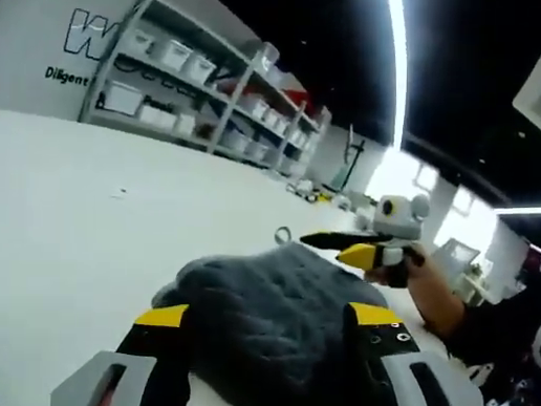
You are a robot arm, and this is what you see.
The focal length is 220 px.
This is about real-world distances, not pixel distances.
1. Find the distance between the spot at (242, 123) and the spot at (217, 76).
That's roughly 1.13 m.
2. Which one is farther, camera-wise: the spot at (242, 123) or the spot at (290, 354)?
The spot at (242, 123) is the farther one.
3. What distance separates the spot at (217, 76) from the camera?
The spot at (217, 76) sits about 2.71 m away.
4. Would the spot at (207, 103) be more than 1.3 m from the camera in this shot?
Yes
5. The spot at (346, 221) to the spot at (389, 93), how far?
Roughly 3.44 m in a straight line.
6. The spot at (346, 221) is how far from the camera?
I'd say 1.15 m.
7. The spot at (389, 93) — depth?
I'd say 3.26 m.
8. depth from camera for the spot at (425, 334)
0.29 m, roughly.
